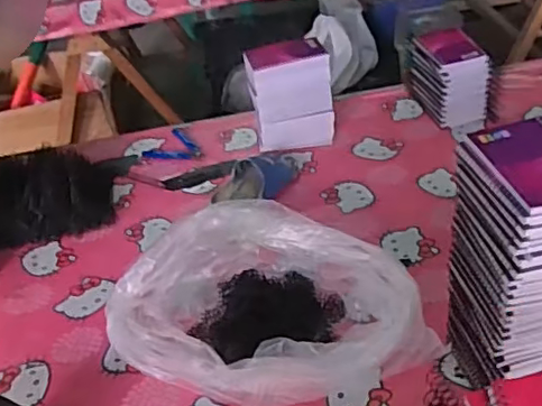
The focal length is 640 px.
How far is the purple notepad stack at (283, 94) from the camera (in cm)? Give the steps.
Edges: (290, 40), (290, 149)
Physical span ≈ 20.2 cm
Span in pixels = 149 − 40 = 109 px
Distance from the camera = focal length × physical span / span in pixels = 640 × 20.2 / 109 = 118.6 cm
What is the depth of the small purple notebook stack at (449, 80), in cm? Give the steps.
Edges: (453, 28), (453, 131)
Physical span ≈ 18.8 cm
Span in pixels = 131 − 28 = 103 px
Distance from the camera = focal length × physical span / span in pixels = 640 × 18.8 / 103 = 116.8 cm
